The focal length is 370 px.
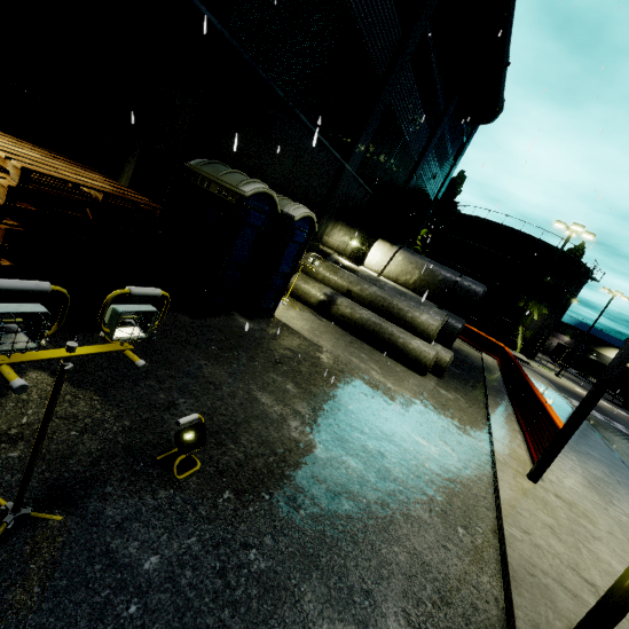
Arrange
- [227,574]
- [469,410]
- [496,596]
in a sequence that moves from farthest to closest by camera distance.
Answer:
[469,410] > [496,596] > [227,574]

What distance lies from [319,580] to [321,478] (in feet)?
4.51

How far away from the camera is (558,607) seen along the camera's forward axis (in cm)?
419

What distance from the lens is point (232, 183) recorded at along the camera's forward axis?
689 centimetres

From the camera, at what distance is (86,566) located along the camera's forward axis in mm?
2433

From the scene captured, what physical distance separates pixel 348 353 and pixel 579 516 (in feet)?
19.2

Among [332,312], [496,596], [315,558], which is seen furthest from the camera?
[332,312]

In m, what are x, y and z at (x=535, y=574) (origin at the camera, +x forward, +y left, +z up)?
(4.57, -2.71, -3.20)

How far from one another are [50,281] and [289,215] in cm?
512

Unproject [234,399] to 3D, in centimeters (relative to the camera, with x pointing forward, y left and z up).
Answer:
(527, 117, -123)

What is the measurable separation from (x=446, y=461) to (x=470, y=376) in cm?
1006

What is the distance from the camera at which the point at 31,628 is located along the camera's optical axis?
2.02 m

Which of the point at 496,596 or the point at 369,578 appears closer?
the point at 369,578

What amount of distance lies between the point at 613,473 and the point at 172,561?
527 inches

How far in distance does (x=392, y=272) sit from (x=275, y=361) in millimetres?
11985

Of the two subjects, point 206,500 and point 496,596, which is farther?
point 496,596

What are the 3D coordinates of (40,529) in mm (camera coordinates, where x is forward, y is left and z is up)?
(2502, 1923, -1513)

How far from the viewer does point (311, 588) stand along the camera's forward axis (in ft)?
10.2

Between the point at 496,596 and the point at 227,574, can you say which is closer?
the point at 227,574

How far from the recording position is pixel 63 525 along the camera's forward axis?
2602mm

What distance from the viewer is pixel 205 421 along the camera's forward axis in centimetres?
450

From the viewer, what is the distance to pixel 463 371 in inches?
635

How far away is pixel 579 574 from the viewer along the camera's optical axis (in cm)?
504
